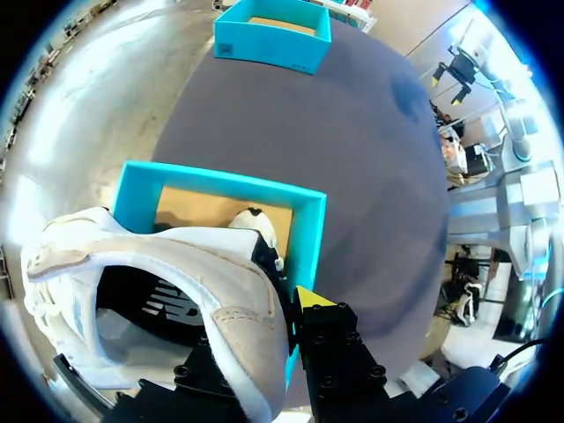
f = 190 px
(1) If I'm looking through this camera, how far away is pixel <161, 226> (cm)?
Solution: Judging by eye, pixel <161, 226> is 31.9 cm from the camera.
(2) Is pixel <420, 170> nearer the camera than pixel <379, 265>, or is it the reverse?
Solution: Between pixel <379, 265> and pixel <420, 170>, the nearer to the camera turns out to be pixel <379, 265>.
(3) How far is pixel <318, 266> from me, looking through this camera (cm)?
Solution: Pixel <318, 266> is at a depth of 38.7 cm.
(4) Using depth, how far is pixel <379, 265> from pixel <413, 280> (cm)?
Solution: Going straight from pixel <379, 265> to pixel <413, 280> covers 18.2 cm.
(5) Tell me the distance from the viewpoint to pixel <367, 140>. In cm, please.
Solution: From the lens, pixel <367, 140> is about 44.8 cm away.
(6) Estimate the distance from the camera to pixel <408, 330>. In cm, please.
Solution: Measured from the camera, pixel <408, 330> is 44.1 cm away.
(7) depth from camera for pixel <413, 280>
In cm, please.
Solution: The camera sees pixel <413, 280> at a depth of 45.2 cm.
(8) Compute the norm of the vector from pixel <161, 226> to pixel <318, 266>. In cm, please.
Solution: The distance separating pixel <161, 226> and pixel <318, 266> is roughly 33.9 cm.
